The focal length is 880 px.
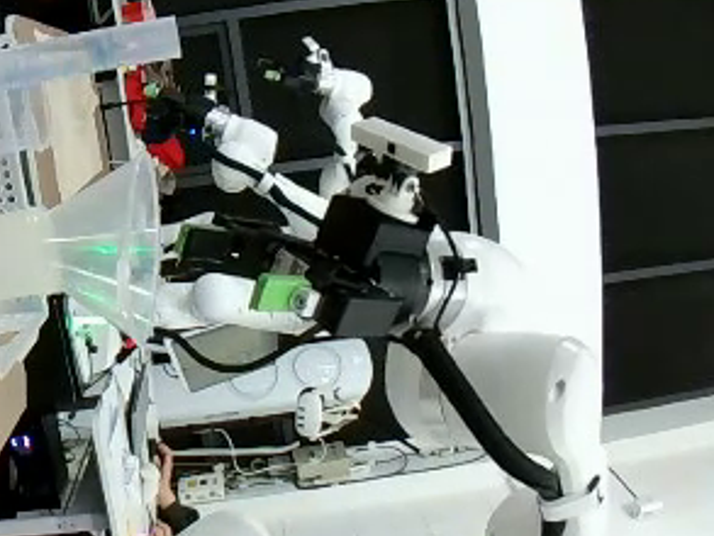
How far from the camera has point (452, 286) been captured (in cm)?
66.2

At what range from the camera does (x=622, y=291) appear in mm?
5035

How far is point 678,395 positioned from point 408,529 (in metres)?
2.042

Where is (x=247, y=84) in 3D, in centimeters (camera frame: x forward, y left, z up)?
(437.2, 53.4, 93.3)

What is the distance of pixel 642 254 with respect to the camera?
16.405 ft

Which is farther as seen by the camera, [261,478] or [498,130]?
[261,478]

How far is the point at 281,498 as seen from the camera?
4.935m

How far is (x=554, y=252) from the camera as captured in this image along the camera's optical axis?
4743 mm

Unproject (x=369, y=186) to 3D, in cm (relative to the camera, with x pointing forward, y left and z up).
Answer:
(64.5, -1.0, 6.0)

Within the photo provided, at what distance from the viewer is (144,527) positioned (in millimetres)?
2307

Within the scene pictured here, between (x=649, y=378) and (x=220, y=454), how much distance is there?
2.660 m

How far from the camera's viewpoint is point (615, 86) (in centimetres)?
466.3

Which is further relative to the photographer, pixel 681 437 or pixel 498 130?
pixel 681 437

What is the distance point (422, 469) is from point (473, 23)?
8.297 feet

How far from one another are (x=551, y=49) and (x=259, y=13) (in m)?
1.503

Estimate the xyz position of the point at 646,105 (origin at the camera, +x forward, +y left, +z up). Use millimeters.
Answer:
(4734, -1643, 907)

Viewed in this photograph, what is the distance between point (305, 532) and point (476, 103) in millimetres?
2422

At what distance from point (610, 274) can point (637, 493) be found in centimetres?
124.0

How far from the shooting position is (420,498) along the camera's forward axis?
189.76 inches

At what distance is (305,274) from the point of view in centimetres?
56.7

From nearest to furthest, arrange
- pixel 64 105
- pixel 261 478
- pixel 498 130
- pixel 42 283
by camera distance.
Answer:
pixel 42 283 < pixel 64 105 < pixel 498 130 < pixel 261 478

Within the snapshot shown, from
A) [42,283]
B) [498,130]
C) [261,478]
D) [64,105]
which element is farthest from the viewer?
[261,478]

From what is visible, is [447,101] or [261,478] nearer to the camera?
[447,101]
